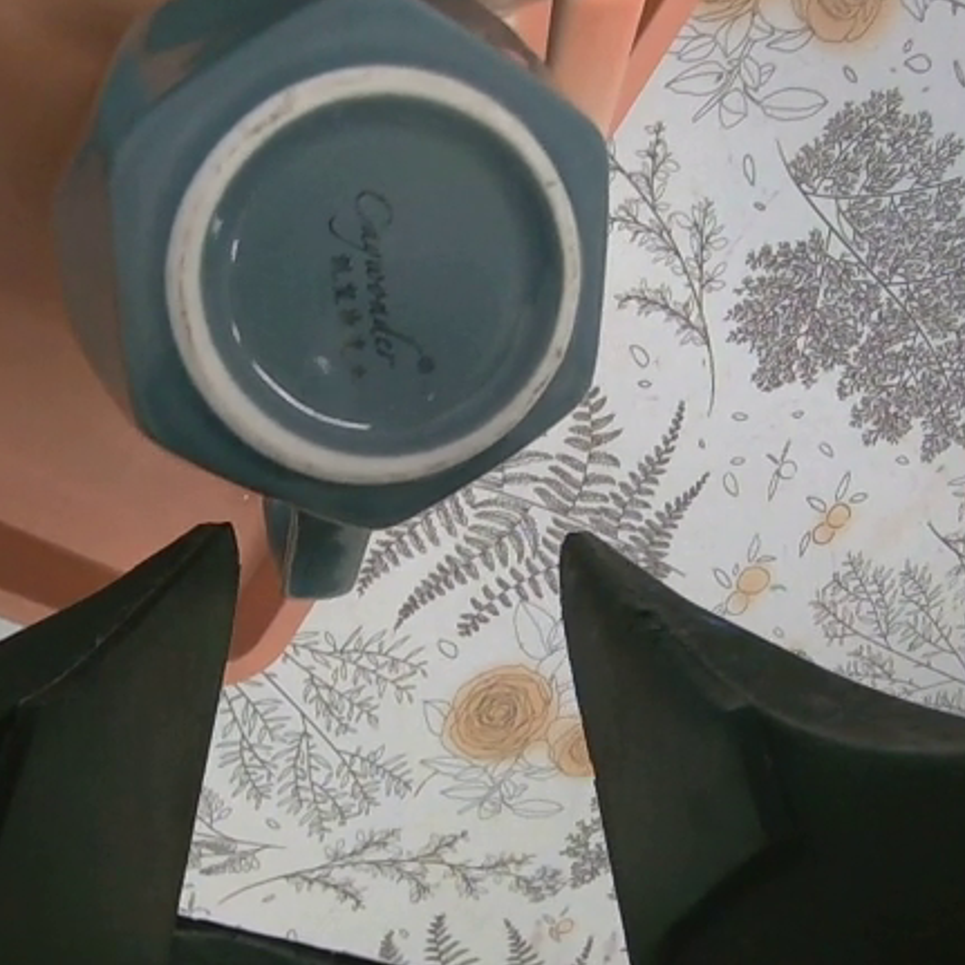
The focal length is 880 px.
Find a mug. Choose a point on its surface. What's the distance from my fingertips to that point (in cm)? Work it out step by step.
Where the fingertips would meet: at (395, 551), depth: about 14.9 cm
Mug: at (328, 211), depth: about 9.3 cm
Ahead = object depth - fingertip depth = 9.3 - 14.9 = -5.6 cm
Right of the fingertips: about -0.7 cm
Down from the fingertips: about -4.3 cm
Straight-line distance = sqrt(ahead^2 + right^2 + down^2) = sqrt((-5.6)^2 + (-0.7)^2 + (-4.3)^2) = 7.1 cm
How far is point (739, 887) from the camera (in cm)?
7.0
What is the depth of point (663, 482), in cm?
27.8
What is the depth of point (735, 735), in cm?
7.1
